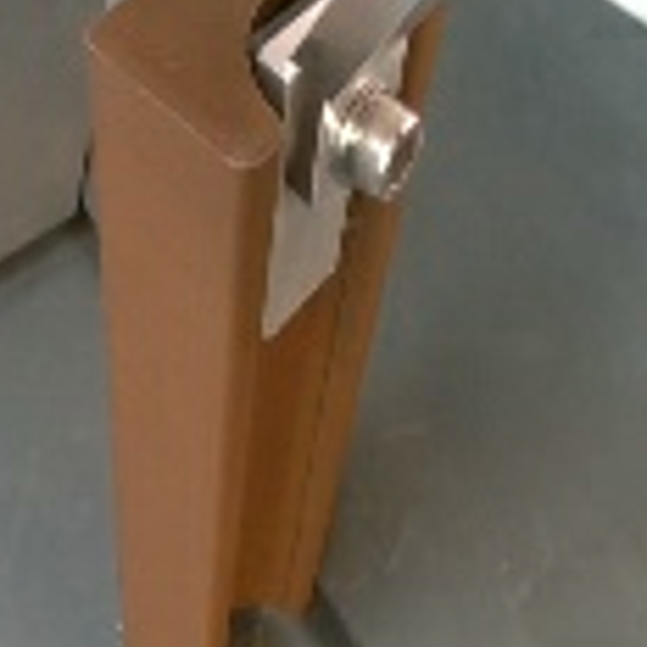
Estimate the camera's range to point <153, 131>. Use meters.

0.130 m.

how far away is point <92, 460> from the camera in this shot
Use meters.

0.268 m.

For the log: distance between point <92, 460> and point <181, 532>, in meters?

0.097 m.

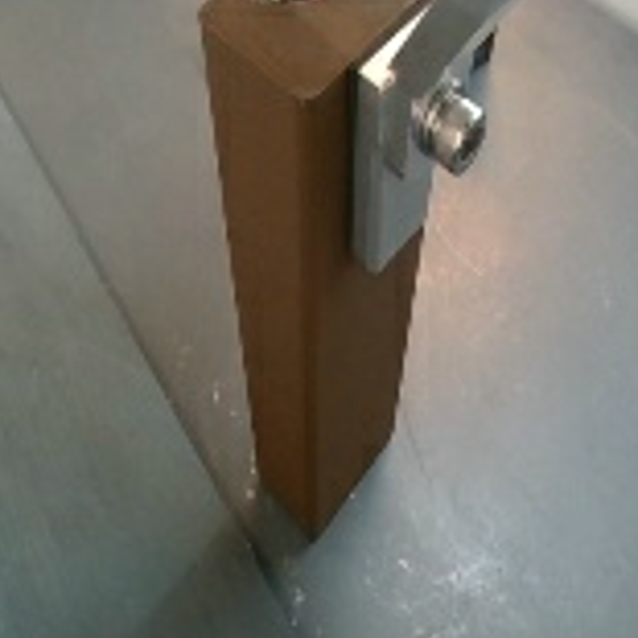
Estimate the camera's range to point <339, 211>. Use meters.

0.142 m.

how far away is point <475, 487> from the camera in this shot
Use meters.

0.240 m.

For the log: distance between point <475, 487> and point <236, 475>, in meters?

0.089 m.

